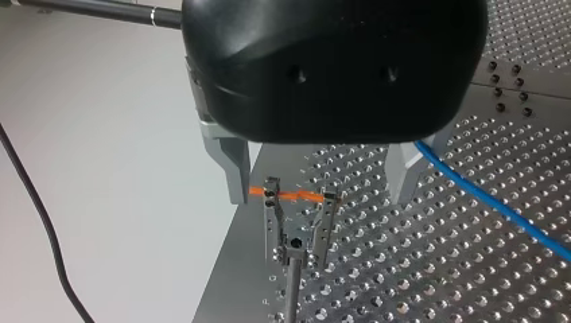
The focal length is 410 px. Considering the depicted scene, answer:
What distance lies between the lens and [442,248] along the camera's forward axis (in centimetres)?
35.3

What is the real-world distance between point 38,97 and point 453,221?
49.2 centimetres

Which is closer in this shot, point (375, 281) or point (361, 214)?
point (375, 281)

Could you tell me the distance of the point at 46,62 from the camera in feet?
1.84

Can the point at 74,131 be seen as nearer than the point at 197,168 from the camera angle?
No

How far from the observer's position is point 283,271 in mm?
334

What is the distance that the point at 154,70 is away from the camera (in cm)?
54.6

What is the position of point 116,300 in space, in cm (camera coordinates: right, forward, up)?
(-13.6, 32.1, -9.9)

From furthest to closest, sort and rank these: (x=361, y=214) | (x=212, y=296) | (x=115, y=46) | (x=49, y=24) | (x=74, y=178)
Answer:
1. (x=49, y=24)
2. (x=115, y=46)
3. (x=74, y=178)
4. (x=361, y=214)
5. (x=212, y=296)

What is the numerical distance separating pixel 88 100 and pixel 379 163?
35.2 centimetres

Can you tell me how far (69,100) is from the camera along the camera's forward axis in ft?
1.63

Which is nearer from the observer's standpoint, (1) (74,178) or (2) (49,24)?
(1) (74,178)

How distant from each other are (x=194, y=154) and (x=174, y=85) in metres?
0.14

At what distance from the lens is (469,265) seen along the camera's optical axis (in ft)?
1.13

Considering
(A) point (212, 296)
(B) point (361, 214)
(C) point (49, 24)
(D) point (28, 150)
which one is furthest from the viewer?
(C) point (49, 24)

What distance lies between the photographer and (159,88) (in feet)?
1.69

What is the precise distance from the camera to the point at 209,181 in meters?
0.41

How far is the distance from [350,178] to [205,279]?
16.8cm

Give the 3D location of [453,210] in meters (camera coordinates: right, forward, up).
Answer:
(0.151, 0.380, -0.034)

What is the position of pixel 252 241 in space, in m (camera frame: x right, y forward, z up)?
(-0.032, 0.352, -0.058)

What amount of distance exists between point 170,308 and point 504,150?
1.201ft

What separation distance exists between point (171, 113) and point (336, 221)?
239 mm

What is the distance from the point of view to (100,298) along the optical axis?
1.062ft
